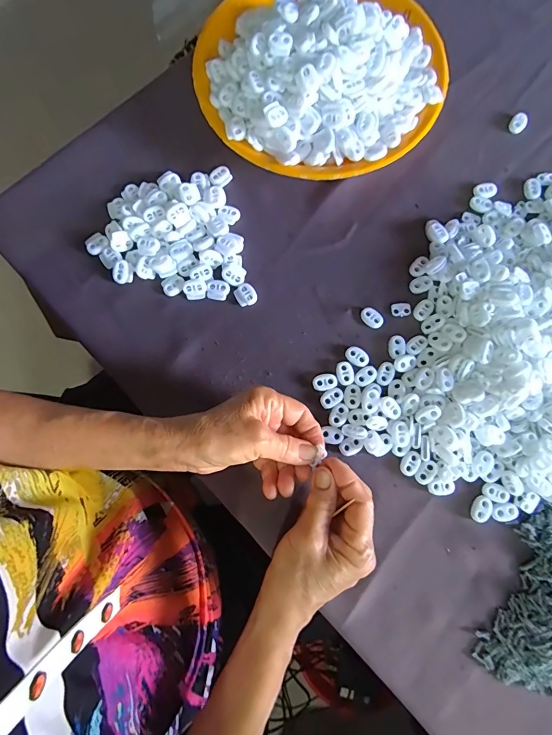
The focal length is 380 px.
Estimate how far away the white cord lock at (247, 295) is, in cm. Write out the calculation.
Edges: (240, 284), (251, 306)
True span ≈ 2.3 cm
Apparent span = √((251 − 240)² + (306 − 284)²) = 25 px
Depth = focal length × true span / apparent span = 380 × 2.3 / 25 = 35.0 cm
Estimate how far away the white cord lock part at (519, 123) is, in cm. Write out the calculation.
Edges: (518, 112), (518, 134)
True span ≈ 2.3 cm
Apparent span = 134 − 112 = 22 px
Depth = focal length × true span / apparent span = 380 × 2.3 / 22 = 39.7 cm
